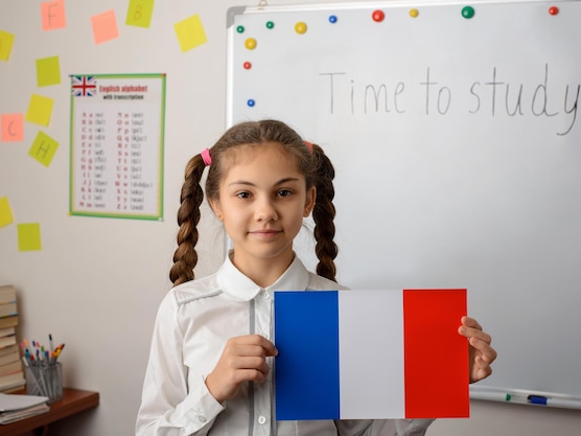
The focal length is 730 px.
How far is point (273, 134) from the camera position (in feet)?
4.03

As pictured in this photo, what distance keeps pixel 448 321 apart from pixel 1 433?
139 centimetres

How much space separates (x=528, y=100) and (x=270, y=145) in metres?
0.86

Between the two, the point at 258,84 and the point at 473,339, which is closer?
the point at 473,339

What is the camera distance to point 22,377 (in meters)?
2.31

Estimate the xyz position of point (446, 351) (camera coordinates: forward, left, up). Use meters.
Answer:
(1.10, -0.24, -0.20)

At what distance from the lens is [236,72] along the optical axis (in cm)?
206

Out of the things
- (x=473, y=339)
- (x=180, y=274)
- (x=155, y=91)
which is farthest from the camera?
(x=155, y=91)

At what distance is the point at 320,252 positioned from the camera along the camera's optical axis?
1.44 meters

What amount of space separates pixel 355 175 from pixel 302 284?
0.75 m

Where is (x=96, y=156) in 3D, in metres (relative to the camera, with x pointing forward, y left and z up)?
(2.29, 0.61, 0.19)

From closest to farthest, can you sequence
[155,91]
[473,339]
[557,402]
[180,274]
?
[473,339] < [180,274] < [557,402] < [155,91]

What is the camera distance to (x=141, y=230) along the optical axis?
2232 mm

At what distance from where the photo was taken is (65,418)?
2.39m

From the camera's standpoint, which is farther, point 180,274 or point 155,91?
point 155,91

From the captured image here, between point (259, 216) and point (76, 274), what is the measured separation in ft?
4.52

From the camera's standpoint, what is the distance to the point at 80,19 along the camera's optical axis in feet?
7.53

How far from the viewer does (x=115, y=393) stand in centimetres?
229

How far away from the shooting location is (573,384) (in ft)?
5.79

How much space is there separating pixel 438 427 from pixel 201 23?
4.28ft

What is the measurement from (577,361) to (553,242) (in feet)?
0.97

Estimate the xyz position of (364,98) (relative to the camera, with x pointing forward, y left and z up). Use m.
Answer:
(1.93, -0.20, 0.32)

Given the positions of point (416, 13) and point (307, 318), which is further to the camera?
point (416, 13)
